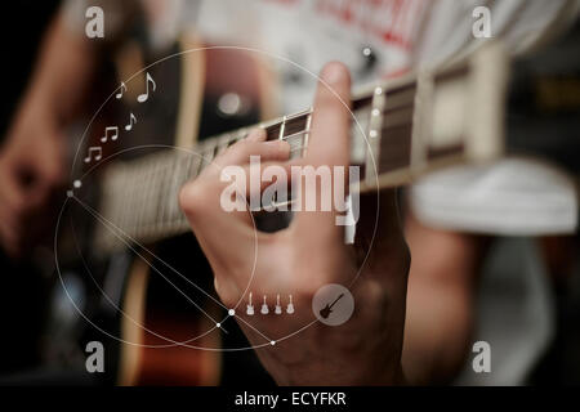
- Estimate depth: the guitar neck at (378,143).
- 79.4 cm
